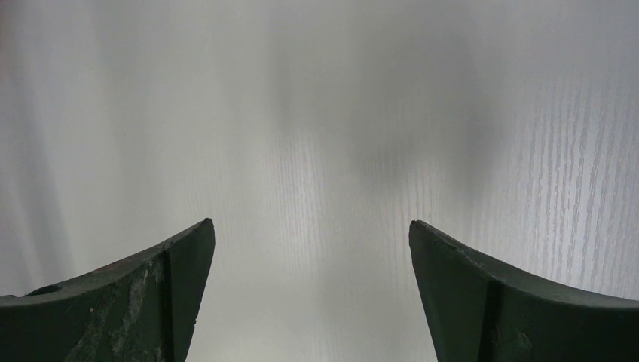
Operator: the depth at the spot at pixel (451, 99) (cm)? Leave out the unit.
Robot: 19.8
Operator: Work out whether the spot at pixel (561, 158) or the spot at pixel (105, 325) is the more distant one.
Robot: spot at pixel (561, 158)
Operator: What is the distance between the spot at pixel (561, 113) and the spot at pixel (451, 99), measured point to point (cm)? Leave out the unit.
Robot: 5.7
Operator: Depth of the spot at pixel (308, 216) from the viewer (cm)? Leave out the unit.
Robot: 26.2
